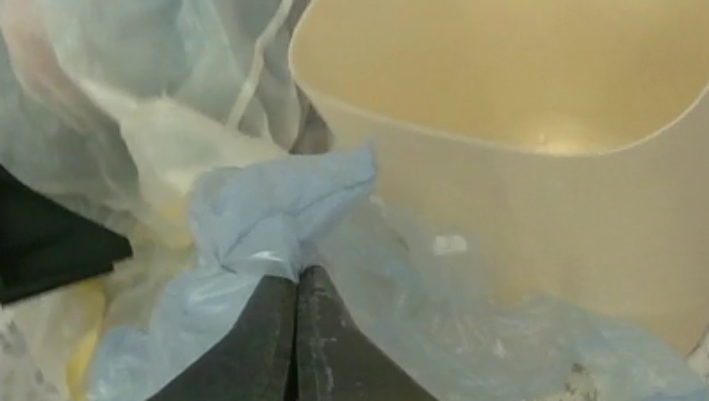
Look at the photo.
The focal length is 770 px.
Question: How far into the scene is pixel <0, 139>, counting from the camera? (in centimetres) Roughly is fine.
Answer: The camera is 64 centimetres from pixel <0, 139>.

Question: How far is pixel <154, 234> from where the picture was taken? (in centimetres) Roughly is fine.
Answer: Around 69 centimetres.

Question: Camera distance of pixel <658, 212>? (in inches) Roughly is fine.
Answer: Close to 13 inches.

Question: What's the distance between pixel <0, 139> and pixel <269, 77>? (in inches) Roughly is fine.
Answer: It comes to 9 inches.

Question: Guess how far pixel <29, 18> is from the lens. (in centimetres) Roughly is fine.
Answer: I'd estimate 57 centimetres.

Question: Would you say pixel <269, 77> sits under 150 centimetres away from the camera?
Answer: Yep

